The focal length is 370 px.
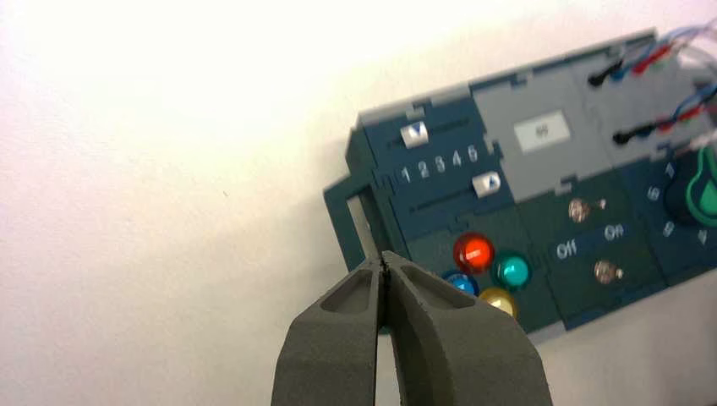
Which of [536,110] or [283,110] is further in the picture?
[283,110]

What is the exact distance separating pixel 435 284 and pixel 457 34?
1.291 ft

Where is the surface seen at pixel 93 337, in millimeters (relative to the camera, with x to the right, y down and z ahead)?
(-238, 118, 327)

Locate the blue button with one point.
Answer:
(462, 282)

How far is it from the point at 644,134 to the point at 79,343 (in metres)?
0.538

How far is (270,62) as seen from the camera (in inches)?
15.22

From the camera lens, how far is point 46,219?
0.338 metres

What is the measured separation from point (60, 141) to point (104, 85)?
6.8cm

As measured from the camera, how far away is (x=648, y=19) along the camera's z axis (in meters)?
0.451

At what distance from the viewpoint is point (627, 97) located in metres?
0.329

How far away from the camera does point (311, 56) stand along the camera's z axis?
1.289 feet

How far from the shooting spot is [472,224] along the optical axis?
0.961 ft

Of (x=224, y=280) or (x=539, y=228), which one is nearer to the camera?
(x=539, y=228)

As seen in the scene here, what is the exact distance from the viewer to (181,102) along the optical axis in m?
0.369

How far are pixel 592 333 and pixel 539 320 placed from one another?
0.472 feet

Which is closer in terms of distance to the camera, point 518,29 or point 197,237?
point 197,237

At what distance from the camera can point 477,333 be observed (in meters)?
0.076

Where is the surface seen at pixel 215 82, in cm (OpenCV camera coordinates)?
(-14.7, -12.8, 37.6)
